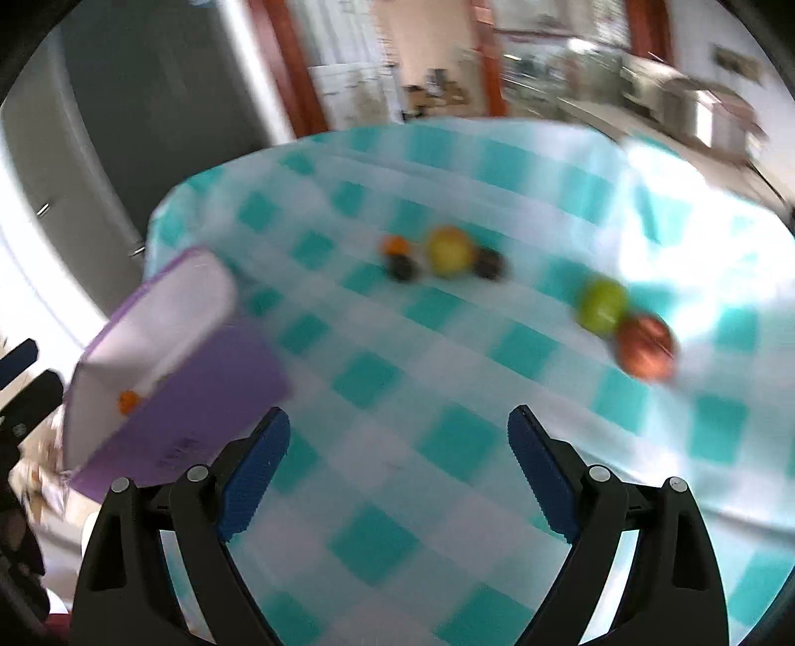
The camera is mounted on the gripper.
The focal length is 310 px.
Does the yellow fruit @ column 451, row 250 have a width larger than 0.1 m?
no
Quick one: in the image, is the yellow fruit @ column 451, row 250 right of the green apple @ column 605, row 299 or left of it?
left
